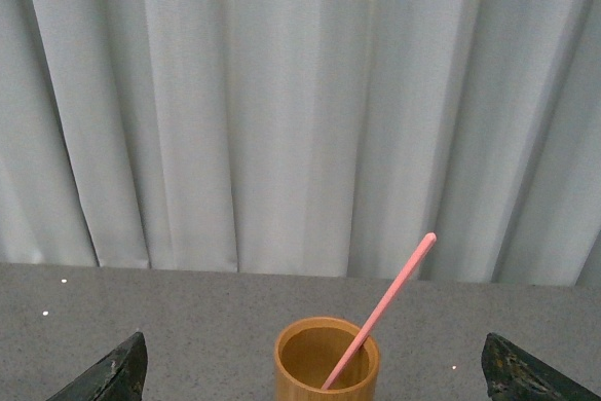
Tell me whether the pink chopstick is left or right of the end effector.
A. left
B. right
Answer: B. right
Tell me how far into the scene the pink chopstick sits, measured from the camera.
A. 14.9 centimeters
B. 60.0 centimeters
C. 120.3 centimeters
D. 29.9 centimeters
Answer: D. 29.9 centimeters
